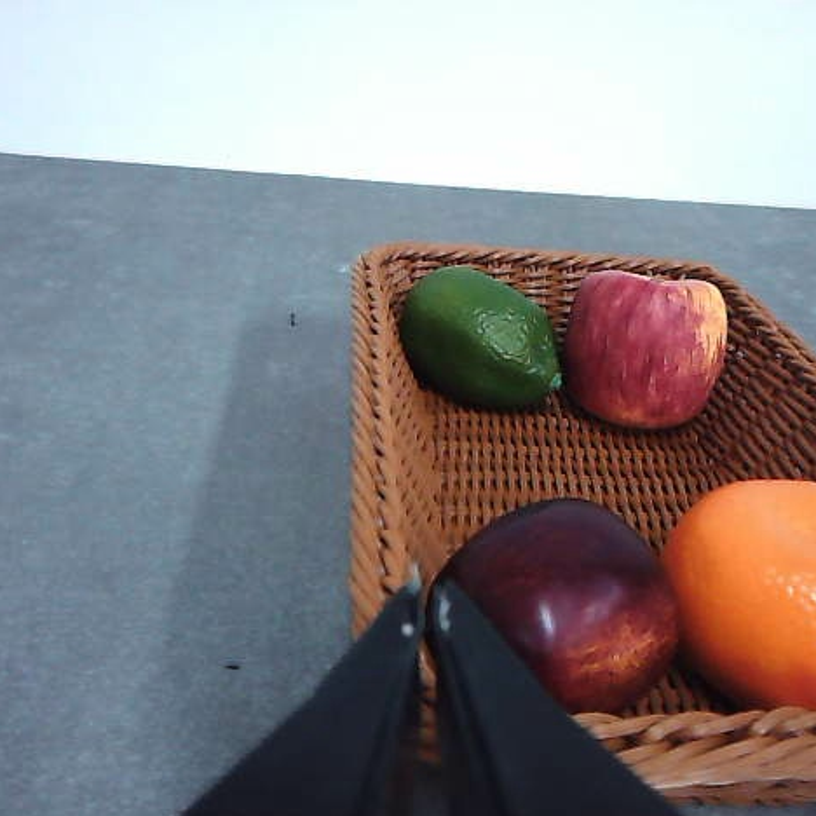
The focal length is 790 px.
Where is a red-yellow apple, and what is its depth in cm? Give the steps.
Pixel: (644, 339)
Opposite edges: (565, 341), (722, 360)
Apparent size = sqrt((722 - 565)**2 + (360 - 341)**2) = 158 px
Real size ~ 6.8 cm
Depth = focal length * real size / apparent size = 790 * 6.8 / 158 = 34.0 cm
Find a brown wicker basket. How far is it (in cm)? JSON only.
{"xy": [438, 466], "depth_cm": 33.9}
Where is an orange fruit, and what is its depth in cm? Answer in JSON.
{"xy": [809, 597], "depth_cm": 21.1}
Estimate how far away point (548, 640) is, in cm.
19.6
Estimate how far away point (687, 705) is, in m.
0.24
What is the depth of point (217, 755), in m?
0.23
